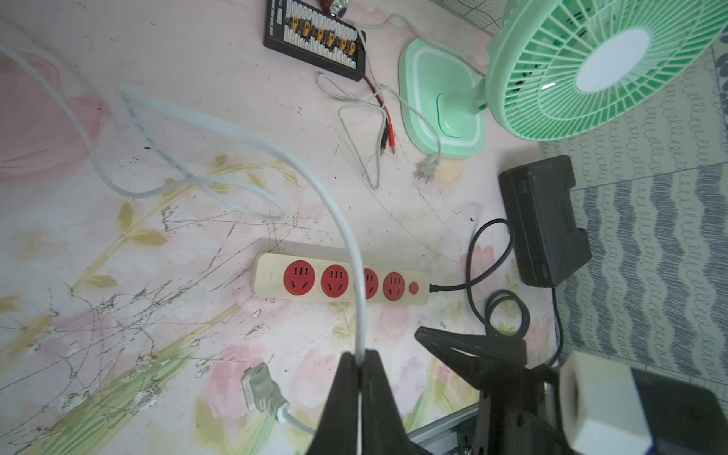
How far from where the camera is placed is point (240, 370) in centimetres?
28.6

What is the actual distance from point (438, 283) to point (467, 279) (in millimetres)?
68

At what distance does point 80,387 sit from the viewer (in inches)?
8.89

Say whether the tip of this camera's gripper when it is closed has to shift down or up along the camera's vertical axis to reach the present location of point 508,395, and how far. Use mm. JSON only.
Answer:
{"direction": "down", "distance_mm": 80}

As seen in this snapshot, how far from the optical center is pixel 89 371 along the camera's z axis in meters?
0.229

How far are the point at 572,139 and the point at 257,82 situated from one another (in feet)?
2.446

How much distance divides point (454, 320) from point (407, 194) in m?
0.223

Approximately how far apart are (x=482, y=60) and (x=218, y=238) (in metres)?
0.618

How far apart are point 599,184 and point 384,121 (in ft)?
1.829

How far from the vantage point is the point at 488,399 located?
0.690 feet

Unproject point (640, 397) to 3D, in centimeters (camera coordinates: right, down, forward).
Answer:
(12.3, 7.2, 11.2)

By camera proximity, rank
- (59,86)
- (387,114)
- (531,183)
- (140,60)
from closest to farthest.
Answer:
1. (59,86)
2. (140,60)
3. (387,114)
4. (531,183)

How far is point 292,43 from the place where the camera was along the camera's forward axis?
0.334 metres

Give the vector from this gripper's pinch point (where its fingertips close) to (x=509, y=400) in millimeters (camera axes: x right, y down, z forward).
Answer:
(118, 81, 105)

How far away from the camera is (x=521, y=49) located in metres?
0.257

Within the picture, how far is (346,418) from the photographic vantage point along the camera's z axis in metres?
0.064

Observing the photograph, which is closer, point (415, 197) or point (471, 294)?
point (415, 197)

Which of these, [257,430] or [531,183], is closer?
[257,430]

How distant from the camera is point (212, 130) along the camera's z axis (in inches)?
11.44

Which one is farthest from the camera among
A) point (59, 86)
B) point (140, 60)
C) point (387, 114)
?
point (387, 114)

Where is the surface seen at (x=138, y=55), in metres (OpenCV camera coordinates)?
(-0.232, -0.164, 0.268)

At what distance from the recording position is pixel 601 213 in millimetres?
590

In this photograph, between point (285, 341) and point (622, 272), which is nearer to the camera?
point (285, 341)

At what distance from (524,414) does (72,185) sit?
0.412 metres

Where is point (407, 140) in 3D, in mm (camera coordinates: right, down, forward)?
(81, -129, 435)

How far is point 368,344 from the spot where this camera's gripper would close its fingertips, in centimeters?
29.2

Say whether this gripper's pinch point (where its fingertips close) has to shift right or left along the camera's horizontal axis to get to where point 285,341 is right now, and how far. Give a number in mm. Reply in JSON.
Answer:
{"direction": "left", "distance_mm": 90}
